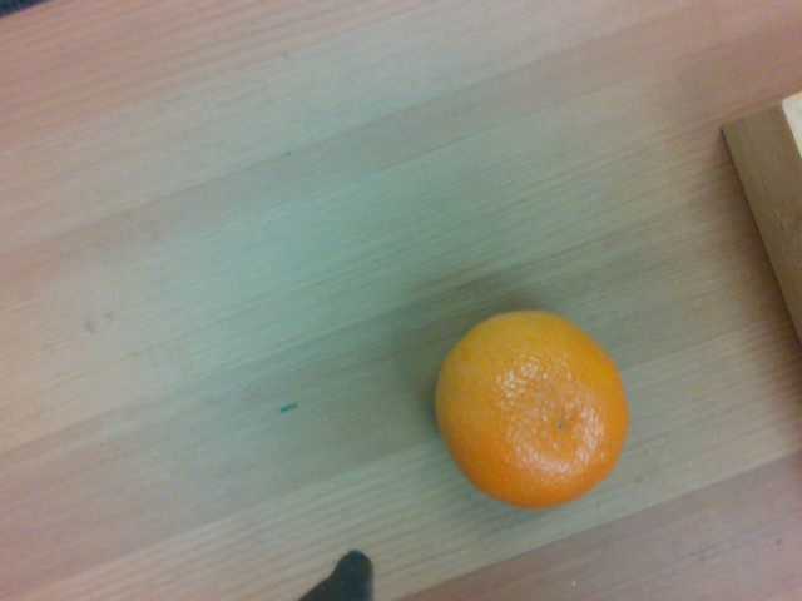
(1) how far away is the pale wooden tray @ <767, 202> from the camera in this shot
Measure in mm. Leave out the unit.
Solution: 221
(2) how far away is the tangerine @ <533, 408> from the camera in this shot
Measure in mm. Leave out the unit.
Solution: 191
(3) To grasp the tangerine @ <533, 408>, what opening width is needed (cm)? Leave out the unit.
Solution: 4.8
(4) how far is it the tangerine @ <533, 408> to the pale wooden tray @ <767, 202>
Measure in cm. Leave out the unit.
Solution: 9.6
